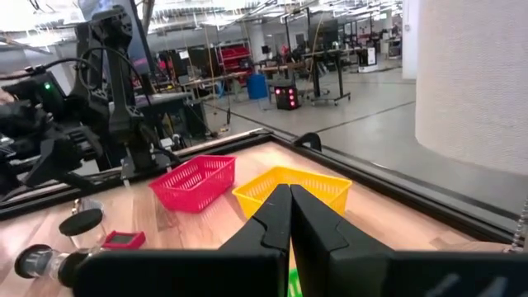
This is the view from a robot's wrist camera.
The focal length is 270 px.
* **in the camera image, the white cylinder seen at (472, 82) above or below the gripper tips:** above
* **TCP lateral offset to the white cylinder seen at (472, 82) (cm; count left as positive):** -10
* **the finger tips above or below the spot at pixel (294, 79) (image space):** below
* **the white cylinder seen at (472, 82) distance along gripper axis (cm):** 5
